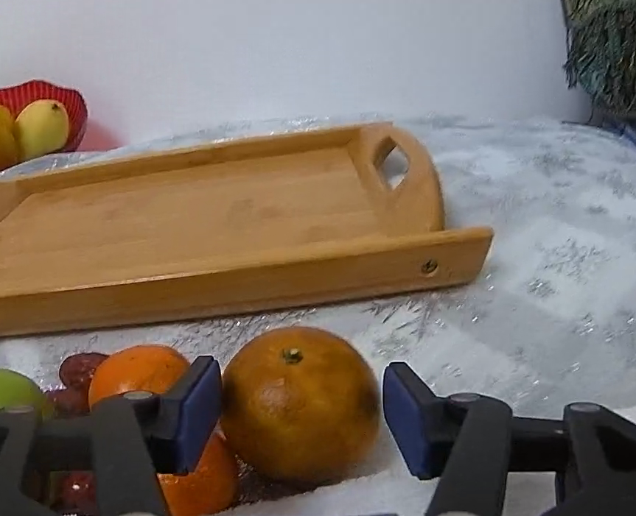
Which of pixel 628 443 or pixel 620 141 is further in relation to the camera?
pixel 620 141

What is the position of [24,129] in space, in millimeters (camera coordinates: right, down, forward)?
(-359, -156, 590)

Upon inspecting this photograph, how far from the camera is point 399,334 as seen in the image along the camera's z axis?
0.754ft

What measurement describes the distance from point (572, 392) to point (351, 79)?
25.43 inches

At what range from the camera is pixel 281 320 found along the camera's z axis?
249 millimetres

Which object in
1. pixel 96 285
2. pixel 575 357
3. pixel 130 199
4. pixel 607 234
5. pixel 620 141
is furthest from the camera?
pixel 620 141

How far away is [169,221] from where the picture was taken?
352 mm

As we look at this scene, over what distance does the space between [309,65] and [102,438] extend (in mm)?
731

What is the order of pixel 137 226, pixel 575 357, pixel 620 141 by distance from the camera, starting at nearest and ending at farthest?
pixel 575 357 < pixel 137 226 < pixel 620 141

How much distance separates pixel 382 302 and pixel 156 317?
106 mm

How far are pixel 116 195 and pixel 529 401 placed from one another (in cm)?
35.0

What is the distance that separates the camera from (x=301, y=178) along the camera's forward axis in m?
0.401

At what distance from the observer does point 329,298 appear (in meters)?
0.251

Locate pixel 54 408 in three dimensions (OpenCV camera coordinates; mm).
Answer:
(-92, 54, 172)

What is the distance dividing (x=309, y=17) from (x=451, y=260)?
58.5cm

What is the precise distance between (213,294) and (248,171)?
0.207m

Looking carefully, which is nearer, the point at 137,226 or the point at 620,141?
the point at 137,226

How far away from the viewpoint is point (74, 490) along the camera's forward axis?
0.492 ft

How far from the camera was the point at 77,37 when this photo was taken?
0.727 metres

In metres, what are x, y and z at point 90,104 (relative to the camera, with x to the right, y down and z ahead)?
(-0.351, -0.236, 0.771)

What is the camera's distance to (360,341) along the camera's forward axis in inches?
9.00

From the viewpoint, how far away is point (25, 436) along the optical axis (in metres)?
0.075

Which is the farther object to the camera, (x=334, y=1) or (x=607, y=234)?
(x=334, y=1)
